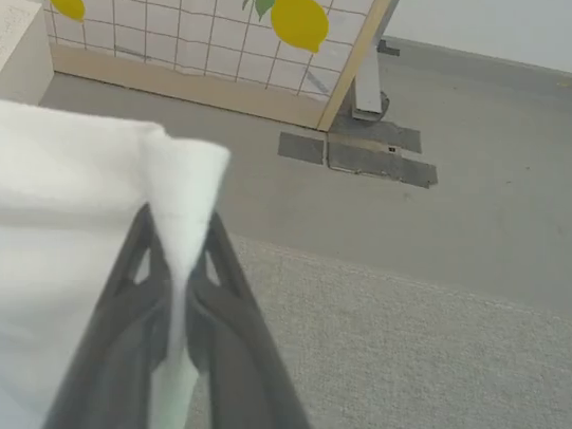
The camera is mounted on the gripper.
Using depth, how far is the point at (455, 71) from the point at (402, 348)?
The distance separating the point at (455, 71) and the point at (402, 348) is roughly 78.3 centimeters.
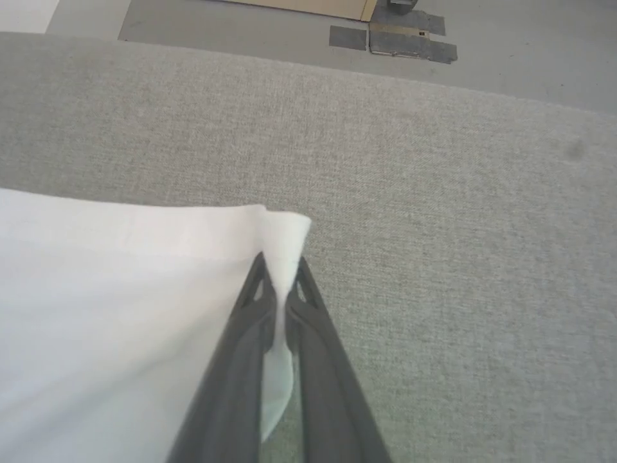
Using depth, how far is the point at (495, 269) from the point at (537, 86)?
The distance separating the point at (495, 269) and the point at (537, 86) is roughly 67.9 centimeters.
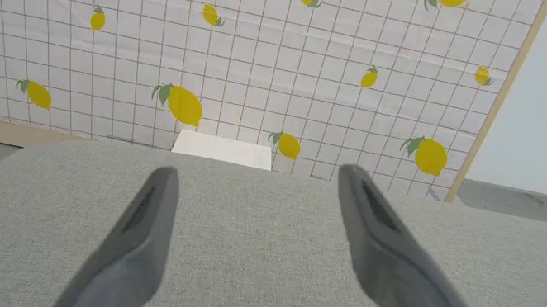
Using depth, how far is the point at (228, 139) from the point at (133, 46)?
The distance separating the point at (228, 139) and the point at (133, 46) is roughly 30.1 centimeters.
